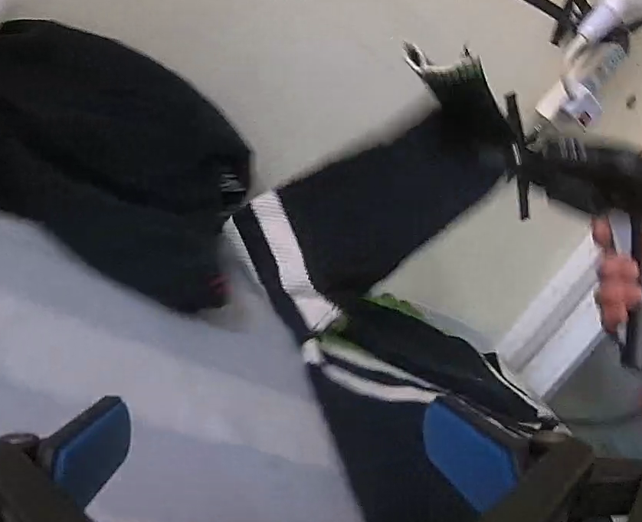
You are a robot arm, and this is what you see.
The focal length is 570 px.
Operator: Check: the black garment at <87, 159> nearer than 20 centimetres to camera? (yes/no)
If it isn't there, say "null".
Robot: no
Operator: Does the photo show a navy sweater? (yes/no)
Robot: yes
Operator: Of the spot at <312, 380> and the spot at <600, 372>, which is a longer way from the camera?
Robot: the spot at <600, 372>
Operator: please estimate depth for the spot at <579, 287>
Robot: 88.8 centimetres
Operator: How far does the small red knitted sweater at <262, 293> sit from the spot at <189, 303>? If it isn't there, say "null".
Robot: null
